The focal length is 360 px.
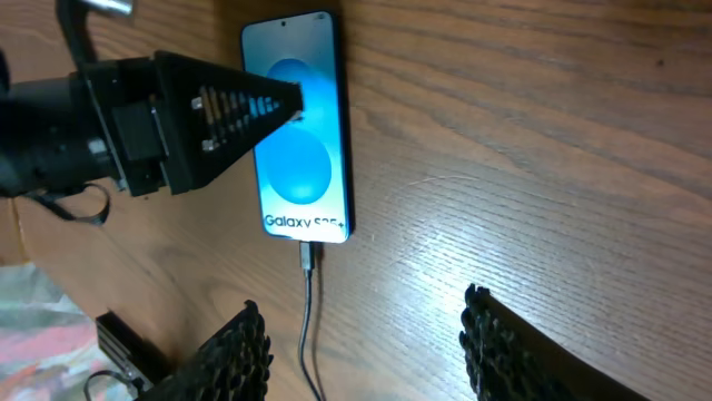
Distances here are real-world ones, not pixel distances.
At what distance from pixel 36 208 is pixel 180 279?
43.9cm

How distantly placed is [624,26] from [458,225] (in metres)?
0.124

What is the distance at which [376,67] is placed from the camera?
8.91 inches

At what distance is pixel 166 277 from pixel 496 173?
40.2 centimetres

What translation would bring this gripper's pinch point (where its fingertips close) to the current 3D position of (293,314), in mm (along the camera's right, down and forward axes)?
(-53, 69, 228)

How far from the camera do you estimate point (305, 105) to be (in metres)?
0.249

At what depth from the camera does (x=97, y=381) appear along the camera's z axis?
0.525 meters

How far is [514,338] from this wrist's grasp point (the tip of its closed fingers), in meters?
0.041

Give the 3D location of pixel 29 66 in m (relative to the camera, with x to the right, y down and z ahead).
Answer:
(-0.472, -0.193, 0.522)

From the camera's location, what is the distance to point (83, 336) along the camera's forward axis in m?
0.920

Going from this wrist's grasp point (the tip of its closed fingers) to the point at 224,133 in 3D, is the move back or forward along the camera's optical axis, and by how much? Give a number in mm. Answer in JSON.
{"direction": "forward", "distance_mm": 96}

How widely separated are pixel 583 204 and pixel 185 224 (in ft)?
1.186

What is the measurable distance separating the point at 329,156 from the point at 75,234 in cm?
54.2

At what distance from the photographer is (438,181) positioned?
0.724 ft

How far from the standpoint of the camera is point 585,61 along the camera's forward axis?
16.8cm

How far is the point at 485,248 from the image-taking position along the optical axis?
214 millimetres

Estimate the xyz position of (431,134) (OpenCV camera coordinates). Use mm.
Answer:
(47, -39, 217)

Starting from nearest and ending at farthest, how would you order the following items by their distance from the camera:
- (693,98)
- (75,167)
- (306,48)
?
(693,98) → (75,167) → (306,48)

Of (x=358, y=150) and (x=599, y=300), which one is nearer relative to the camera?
(x=599, y=300)

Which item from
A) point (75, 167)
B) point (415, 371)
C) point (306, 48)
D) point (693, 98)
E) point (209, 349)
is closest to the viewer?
point (209, 349)

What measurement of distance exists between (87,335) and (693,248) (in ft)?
3.889

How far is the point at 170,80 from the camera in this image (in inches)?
6.42

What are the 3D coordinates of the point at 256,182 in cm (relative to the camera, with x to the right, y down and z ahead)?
(-8.3, -1.4, 31.1)

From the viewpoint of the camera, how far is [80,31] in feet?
0.554

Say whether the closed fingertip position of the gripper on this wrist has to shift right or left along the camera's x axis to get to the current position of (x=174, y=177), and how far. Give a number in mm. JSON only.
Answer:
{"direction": "left", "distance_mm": 87}

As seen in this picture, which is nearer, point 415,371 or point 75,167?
point 75,167

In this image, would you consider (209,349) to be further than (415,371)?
No
